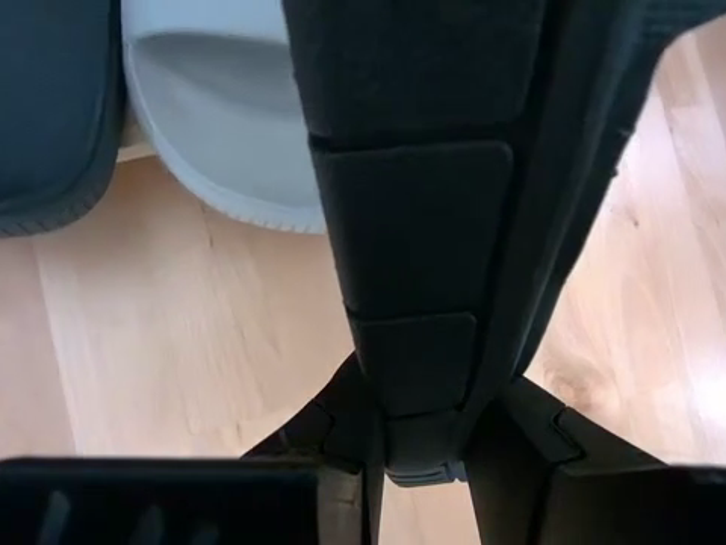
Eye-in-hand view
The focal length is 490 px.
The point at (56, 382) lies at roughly 22.2 centimeters from the camera.
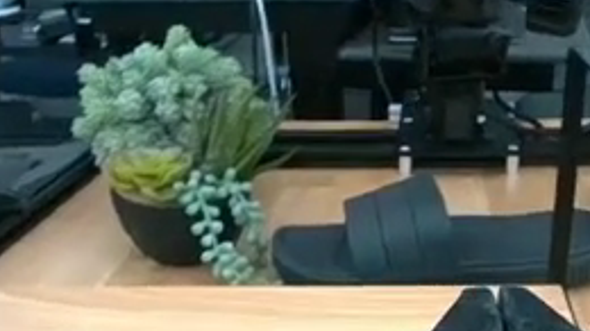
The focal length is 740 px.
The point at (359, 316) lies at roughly 40.1 centimeters from the camera.
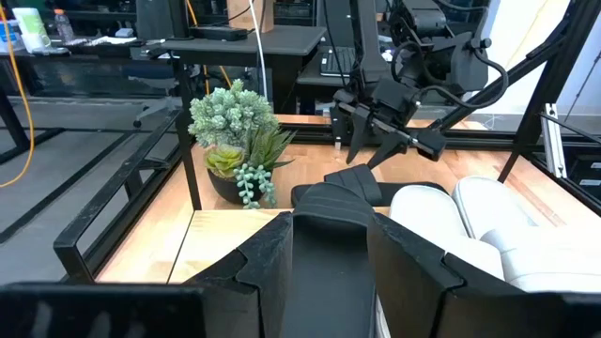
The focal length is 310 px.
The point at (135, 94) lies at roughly 328.1 centimeters from the camera.
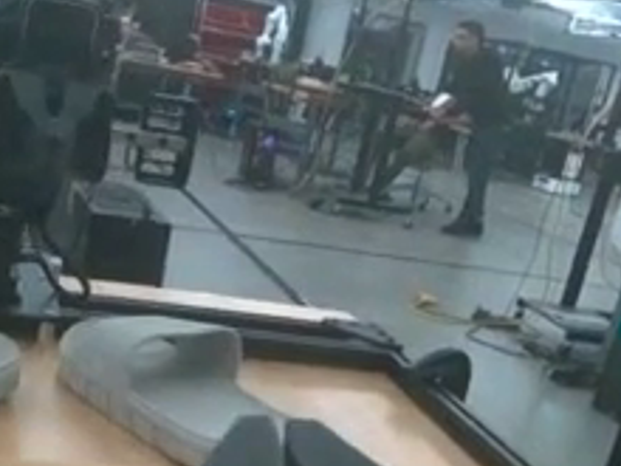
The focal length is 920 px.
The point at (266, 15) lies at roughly 470.6 centimeters from the camera.
